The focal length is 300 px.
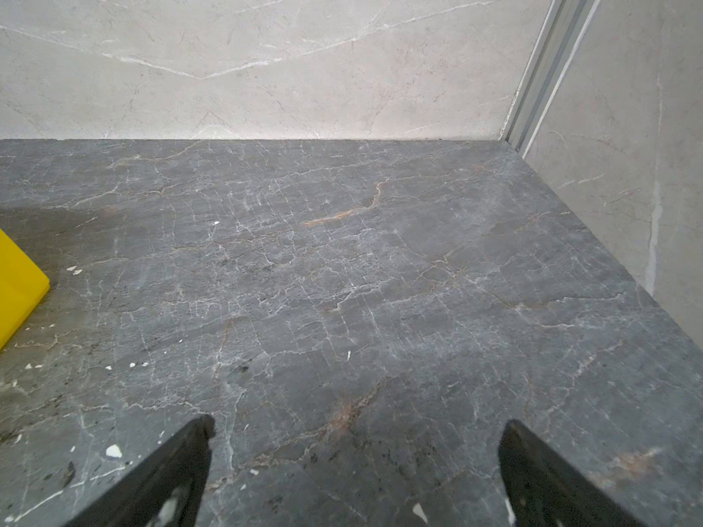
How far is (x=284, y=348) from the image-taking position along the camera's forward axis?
0.200 metres

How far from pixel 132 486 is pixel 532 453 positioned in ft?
0.313

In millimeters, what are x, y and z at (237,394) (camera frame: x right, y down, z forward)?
(-68, 73, 179)

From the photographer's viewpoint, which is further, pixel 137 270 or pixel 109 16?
pixel 109 16

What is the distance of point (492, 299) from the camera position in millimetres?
231

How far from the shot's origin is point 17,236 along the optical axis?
258mm

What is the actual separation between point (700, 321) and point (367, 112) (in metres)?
0.414

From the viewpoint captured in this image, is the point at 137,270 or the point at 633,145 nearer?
the point at 137,270

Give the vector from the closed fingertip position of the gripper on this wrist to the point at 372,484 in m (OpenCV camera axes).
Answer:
(0.010, 0.056, 0.057)

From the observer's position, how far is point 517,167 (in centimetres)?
37.5

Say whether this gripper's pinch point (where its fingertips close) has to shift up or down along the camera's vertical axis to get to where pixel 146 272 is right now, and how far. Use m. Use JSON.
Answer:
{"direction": "up", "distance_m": 0.044}

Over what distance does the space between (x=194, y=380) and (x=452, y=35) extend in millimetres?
443

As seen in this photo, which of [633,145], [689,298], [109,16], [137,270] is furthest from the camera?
[109,16]

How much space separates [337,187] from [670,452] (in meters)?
0.314

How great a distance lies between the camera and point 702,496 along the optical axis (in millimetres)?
151

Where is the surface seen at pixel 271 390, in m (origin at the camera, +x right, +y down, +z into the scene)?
(-0.048, 0.072, 0.182)

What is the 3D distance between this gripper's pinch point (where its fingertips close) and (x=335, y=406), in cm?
8.8

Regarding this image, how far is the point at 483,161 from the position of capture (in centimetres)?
38.1

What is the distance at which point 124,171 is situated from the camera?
33.4 cm

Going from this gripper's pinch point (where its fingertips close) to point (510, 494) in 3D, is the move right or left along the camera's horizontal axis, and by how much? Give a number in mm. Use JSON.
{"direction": "right", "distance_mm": 46}

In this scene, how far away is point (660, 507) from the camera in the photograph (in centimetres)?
14.8

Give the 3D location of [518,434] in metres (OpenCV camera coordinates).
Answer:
(0.047, 0.045, 0.082)

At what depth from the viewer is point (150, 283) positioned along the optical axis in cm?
23.1

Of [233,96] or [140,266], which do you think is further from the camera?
[233,96]

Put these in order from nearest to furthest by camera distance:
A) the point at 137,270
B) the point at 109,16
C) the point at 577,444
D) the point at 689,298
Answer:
the point at 577,444 < the point at 137,270 < the point at 689,298 < the point at 109,16

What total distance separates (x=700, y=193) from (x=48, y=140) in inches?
27.41

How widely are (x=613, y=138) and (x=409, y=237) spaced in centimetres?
25.9
